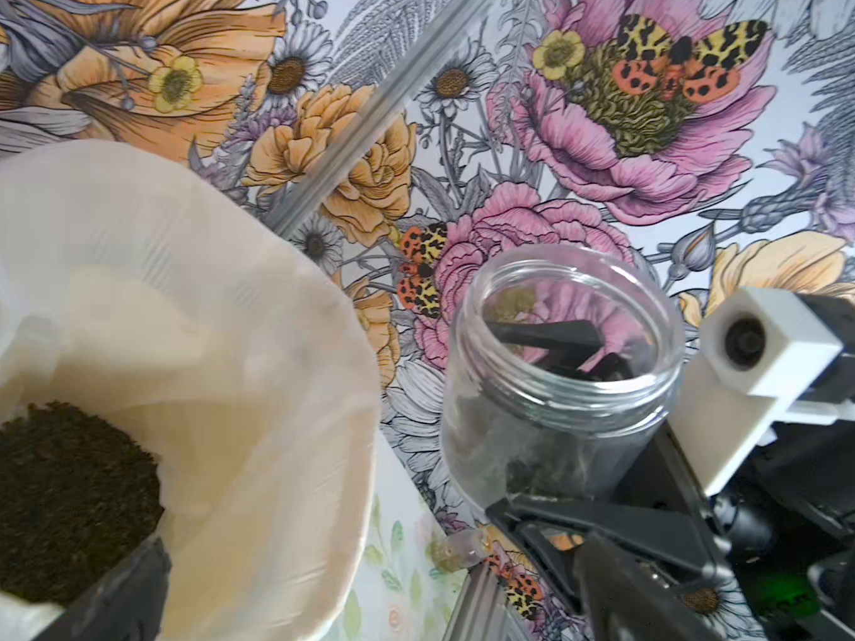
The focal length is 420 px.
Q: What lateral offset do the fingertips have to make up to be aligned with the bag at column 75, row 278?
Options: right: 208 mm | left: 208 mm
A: left: 208 mm
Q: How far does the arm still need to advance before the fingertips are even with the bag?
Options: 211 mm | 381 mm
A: 211 mm
